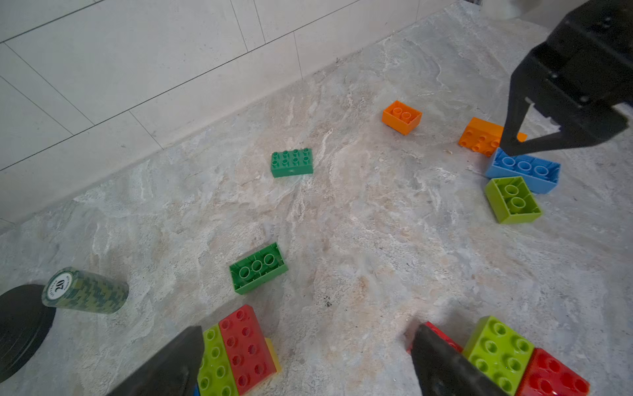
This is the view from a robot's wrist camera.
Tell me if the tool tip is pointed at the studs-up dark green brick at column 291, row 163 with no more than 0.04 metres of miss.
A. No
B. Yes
B
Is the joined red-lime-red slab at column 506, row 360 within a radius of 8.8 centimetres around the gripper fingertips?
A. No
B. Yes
A
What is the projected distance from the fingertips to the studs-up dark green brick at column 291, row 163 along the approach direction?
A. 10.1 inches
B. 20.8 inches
A
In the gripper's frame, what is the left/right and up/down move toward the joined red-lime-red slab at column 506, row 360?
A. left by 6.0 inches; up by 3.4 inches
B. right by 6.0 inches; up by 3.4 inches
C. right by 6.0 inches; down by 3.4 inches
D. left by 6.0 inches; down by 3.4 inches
C
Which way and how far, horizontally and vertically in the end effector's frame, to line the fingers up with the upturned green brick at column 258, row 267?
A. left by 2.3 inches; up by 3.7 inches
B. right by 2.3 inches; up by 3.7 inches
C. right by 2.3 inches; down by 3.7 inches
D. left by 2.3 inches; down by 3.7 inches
D
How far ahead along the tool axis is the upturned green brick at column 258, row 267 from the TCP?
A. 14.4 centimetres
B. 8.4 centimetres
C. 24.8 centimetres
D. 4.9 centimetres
A
